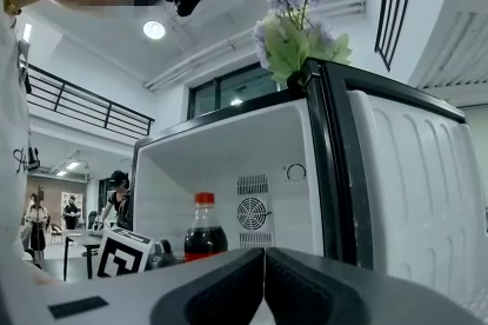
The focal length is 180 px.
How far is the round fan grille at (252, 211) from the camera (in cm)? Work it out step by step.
Real size ≈ 8.2 cm
Edges: (252, 198), (252, 230)
Apparent size = 230 - 198 = 32 px
Depth = focal length * real size / apparent size = 180 * 8.2 / 32 = 46.1 cm
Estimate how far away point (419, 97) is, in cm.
21.0
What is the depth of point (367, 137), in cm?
15.5
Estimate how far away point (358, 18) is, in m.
3.000
